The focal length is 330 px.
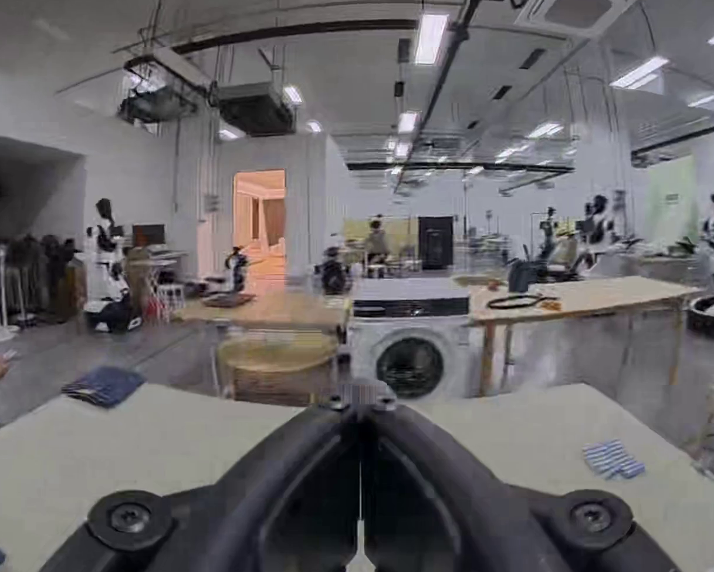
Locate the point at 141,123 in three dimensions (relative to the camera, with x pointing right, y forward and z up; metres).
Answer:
(-4.141, 4.918, 2.921)

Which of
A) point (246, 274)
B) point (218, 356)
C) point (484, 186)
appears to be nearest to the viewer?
point (218, 356)

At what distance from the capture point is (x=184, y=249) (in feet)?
19.25

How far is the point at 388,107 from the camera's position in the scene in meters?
8.35

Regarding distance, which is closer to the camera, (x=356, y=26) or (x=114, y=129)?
(x=356, y=26)

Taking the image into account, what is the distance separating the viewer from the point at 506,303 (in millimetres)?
1825

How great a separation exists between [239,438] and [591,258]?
4.58 m

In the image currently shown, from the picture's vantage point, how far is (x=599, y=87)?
15.892 feet

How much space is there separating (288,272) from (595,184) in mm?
6484

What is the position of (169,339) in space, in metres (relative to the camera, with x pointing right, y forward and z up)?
(-2.089, 3.360, -0.654)

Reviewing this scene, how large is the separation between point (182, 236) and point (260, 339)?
4693 mm

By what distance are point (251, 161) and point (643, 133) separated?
342.31 inches

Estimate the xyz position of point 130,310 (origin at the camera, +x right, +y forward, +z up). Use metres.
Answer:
(-2.664, 3.376, -0.377)

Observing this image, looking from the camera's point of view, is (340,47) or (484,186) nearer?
(340,47)

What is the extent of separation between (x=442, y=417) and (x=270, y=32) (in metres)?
4.50

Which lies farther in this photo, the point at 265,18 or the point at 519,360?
the point at 265,18

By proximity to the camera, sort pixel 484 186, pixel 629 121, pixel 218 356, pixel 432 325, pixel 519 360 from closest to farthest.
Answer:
pixel 432 325, pixel 218 356, pixel 519 360, pixel 629 121, pixel 484 186

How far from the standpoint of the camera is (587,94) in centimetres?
495.3

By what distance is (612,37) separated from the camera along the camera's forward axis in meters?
4.28

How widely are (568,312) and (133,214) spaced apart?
20.175ft

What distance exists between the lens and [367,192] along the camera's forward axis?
8403mm

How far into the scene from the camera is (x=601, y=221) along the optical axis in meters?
3.52

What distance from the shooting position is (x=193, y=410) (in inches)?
41.28
